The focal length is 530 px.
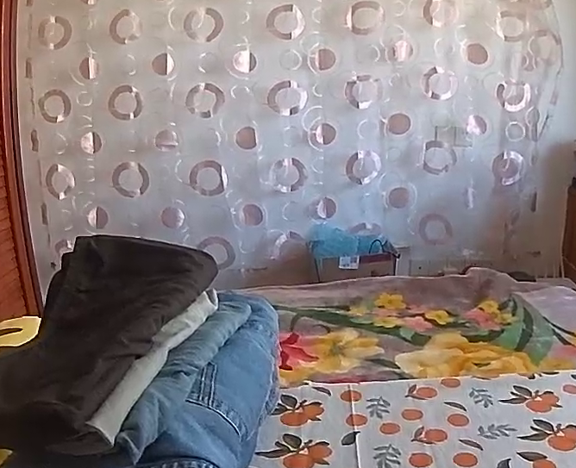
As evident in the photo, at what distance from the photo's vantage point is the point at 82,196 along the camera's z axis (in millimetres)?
2150

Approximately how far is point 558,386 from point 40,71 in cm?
220.9

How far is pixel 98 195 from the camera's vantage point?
7.063 feet

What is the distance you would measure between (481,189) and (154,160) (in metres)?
1.37

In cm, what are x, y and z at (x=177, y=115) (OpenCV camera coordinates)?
(-45.3, -49.0, 211.4)

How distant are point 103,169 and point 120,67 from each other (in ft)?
1.39

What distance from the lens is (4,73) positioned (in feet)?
3.76

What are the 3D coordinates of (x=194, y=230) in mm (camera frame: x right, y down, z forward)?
(-387, -24, 2210)

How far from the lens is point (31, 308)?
4.110 ft

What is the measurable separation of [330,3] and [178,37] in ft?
2.01

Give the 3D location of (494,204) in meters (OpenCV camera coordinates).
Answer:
(0.891, -0.154, 2.233)

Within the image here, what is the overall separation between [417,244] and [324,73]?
0.83 metres

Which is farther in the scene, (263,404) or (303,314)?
(303,314)

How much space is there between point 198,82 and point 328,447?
1884mm

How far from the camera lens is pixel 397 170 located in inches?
87.22

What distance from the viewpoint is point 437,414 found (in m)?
0.47

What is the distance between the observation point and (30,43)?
2.00m

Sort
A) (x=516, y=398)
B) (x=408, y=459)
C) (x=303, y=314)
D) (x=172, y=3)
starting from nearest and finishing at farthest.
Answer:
1. (x=408, y=459)
2. (x=516, y=398)
3. (x=303, y=314)
4. (x=172, y=3)

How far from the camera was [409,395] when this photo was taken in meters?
0.51

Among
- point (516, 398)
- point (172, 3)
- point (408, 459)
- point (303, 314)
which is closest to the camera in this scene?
point (408, 459)

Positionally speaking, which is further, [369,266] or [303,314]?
[369,266]

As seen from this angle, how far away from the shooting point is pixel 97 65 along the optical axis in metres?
2.04
